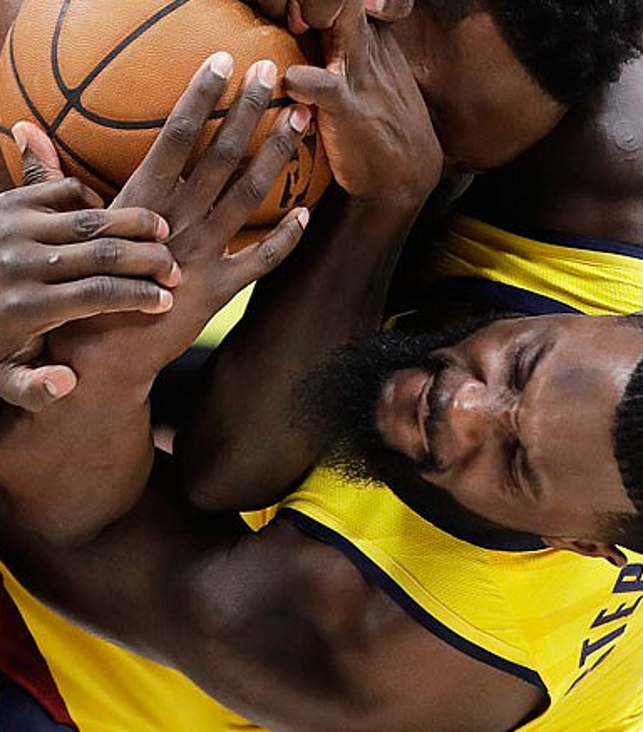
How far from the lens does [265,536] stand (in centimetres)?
304

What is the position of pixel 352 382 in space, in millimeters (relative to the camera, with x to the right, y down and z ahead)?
(48, 26, 2814)

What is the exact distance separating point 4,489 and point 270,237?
0.71 m

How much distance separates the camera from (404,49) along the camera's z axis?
272cm

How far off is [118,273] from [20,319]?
5.7 inches

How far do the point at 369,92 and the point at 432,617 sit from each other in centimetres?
88

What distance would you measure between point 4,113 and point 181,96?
29 cm

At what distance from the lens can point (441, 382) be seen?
108 inches

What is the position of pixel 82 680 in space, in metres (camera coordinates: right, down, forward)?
(-0.44, 0.58, 3.42)

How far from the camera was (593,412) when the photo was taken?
2.61 m

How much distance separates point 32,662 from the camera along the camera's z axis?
3.24m

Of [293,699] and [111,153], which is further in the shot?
[293,699]

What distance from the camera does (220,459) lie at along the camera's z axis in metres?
2.95

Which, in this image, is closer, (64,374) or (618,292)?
(64,374)

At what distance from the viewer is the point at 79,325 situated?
251 centimetres

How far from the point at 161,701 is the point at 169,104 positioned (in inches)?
56.5

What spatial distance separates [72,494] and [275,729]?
592 mm

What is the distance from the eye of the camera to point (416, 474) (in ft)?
9.33

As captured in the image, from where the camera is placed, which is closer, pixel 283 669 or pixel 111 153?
pixel 111 153

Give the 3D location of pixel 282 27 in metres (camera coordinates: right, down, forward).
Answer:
(-0.05, -0.46, 2.49)

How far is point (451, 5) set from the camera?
2.71m
